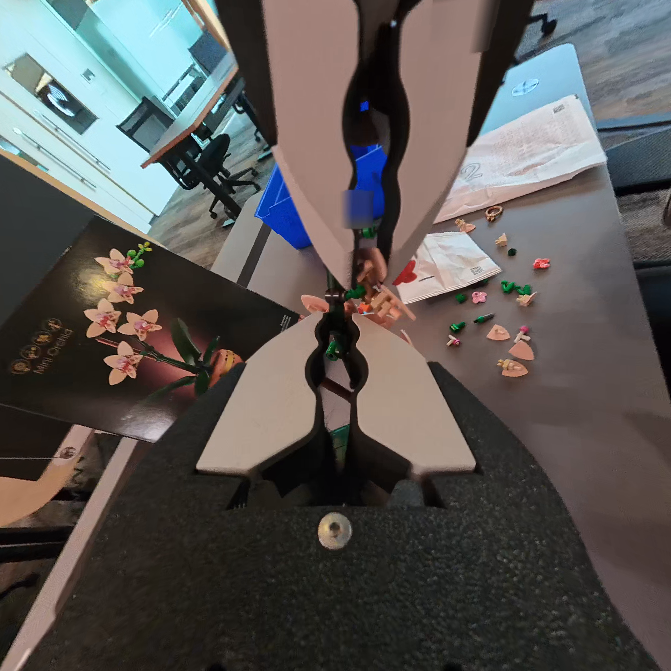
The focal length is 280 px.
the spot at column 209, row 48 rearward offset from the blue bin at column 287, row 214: 2445 millimetres
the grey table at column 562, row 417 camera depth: 226 millimetres
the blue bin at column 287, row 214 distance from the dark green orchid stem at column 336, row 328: 405 millimetres
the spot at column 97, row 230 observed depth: 286 millimetres
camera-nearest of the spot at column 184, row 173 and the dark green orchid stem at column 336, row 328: The dark green orchid stem at column 336, row 328
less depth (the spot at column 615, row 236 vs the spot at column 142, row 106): The spot at column 615, row 236
